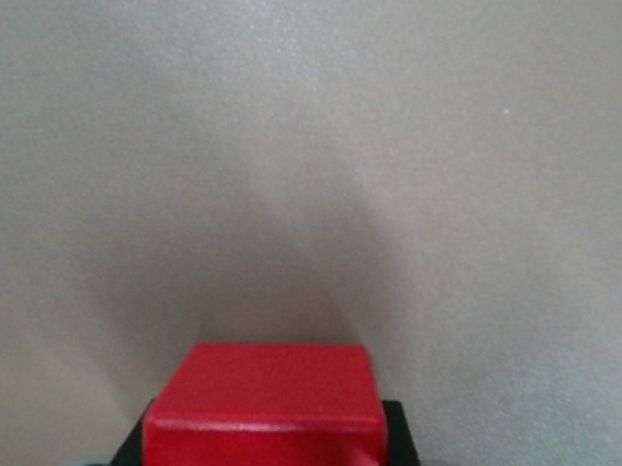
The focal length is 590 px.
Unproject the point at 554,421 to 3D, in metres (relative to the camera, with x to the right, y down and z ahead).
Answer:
(0.071, 0.055, 0.170)

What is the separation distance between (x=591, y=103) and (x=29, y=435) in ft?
0.616

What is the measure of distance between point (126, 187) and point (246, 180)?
0.112 feet

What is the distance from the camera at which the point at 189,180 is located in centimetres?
16.3

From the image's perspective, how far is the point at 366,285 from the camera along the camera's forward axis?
0.544 feet

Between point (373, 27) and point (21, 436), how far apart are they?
0.516 ft

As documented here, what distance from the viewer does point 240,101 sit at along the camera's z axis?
15.9 cm

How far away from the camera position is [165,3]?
0.512 ft

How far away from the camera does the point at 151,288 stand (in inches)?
6.61

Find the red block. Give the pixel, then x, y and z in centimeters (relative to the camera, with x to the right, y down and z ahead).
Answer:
[260, 424], at (-1.0, 3.8, 11.4)

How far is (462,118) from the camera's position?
15.8 cm

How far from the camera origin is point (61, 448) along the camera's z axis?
17.6cm

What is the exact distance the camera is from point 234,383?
0.427 feet

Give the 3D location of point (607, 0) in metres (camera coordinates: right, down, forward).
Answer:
(0.078, -0.061, 0.152)

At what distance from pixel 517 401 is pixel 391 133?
86mm
